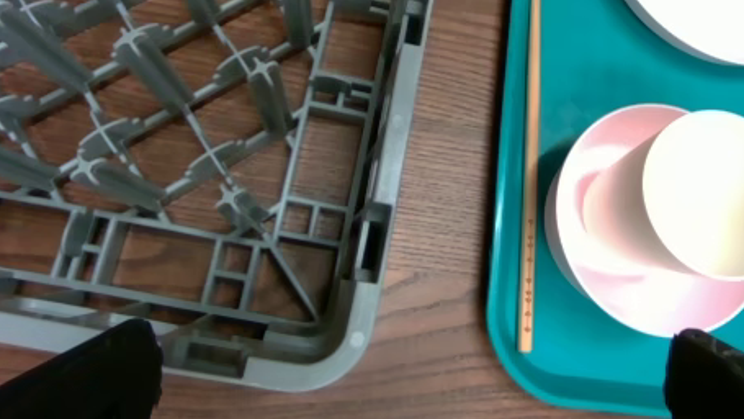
does the gripper need to shift left to line up with the white cup
[A] Yes [B] No
B
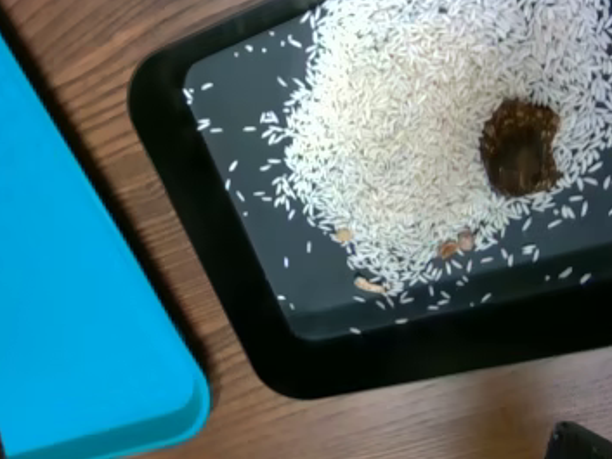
does the gripper need to shift left to line up with the teal tray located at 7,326
[A] Yes [B] No
A
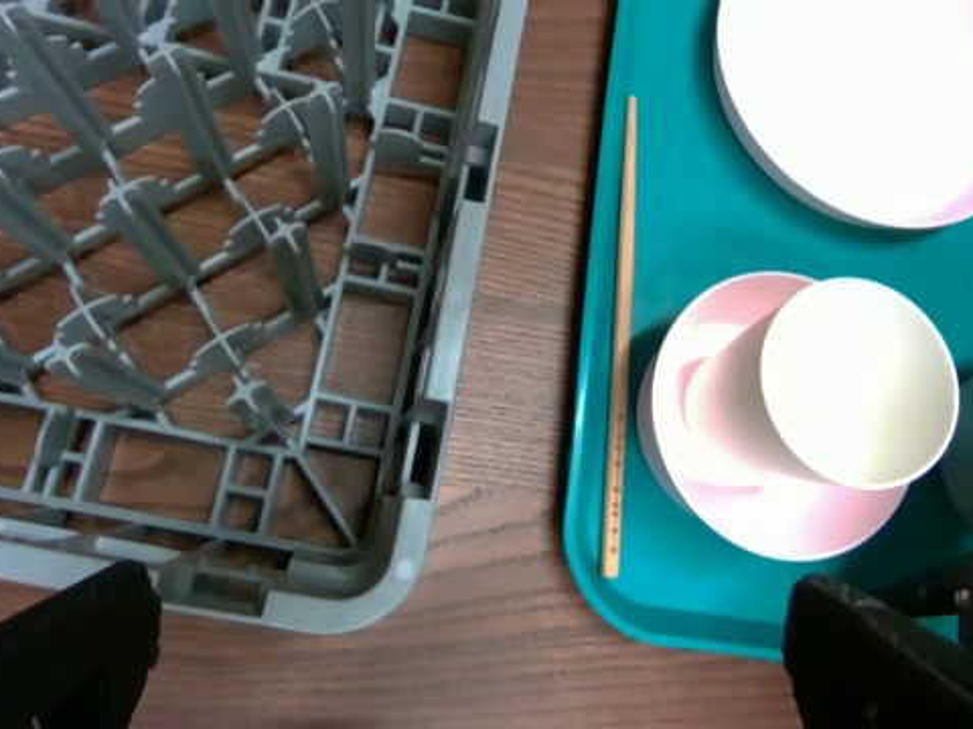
does the gripper need to shift left to line up with the white cup located at 821,401
[A] Yes [B] No
B
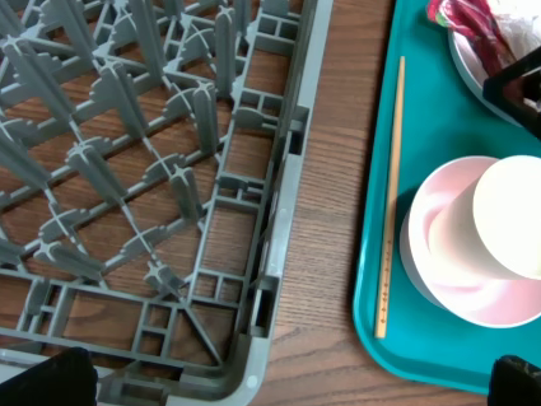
does the gripper need to shift left to line up with the tray located at 435,350
[A] Yes [B] No
B
